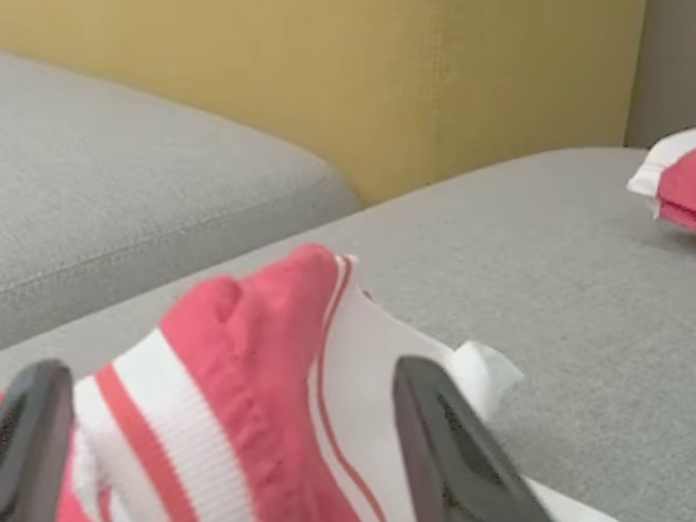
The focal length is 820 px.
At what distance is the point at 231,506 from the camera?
0.329ft

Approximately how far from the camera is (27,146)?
2.231ft

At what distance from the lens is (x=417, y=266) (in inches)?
16.75

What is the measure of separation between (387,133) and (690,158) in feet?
1.126

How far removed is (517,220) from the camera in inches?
19.10

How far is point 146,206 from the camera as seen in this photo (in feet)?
1.996

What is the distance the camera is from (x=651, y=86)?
0.905 meters

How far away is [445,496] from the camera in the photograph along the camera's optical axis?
85 mm

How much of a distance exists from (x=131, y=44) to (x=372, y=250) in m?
0.693

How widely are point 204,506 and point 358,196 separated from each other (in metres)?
0.695

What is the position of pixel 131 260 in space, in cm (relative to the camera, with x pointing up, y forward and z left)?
(0.1, 57.7, 15.6)

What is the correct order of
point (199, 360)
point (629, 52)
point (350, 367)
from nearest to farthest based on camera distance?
point (199, 360), point (350, 367), point (629, 52)

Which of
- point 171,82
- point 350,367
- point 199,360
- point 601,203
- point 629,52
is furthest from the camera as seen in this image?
point 171,82

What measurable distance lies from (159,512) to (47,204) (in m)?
0.534

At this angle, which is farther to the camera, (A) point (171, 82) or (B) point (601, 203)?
(A) point (171, 82)

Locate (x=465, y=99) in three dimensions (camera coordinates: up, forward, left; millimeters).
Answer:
(136, 725, -97)

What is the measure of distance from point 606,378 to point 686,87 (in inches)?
25.48

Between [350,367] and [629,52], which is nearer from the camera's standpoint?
[350,367]

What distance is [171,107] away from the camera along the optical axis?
0.847m

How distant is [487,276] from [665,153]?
11.8 centimetres

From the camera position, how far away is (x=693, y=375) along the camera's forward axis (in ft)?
1.073

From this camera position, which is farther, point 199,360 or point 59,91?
point 59,91

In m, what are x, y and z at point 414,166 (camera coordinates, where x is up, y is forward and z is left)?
(0.083, 0.749, -0.057)
